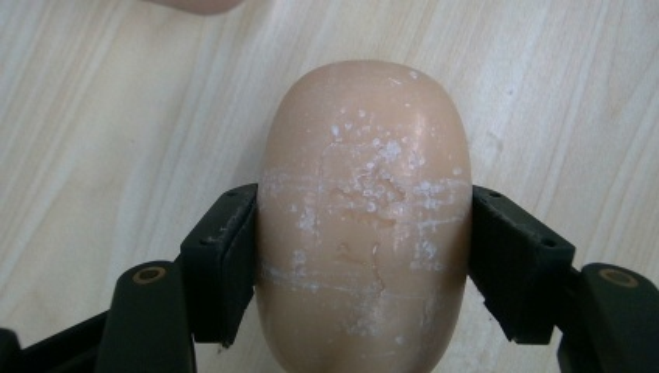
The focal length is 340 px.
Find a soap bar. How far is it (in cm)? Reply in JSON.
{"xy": [364, 210], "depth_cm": 7.3}
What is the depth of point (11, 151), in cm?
13.2
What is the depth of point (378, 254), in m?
0.07
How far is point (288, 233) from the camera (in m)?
0.08
